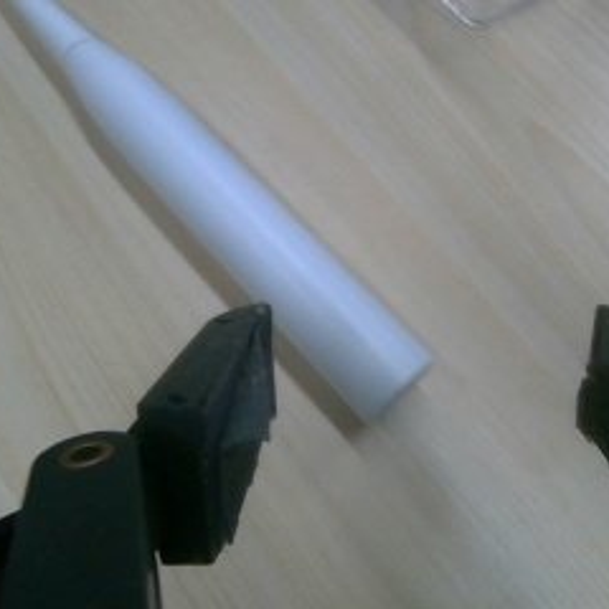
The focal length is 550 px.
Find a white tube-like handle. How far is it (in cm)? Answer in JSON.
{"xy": [351, 338], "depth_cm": 14.8}
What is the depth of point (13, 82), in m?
0.185
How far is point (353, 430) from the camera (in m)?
0.157
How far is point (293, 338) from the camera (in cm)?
15.5
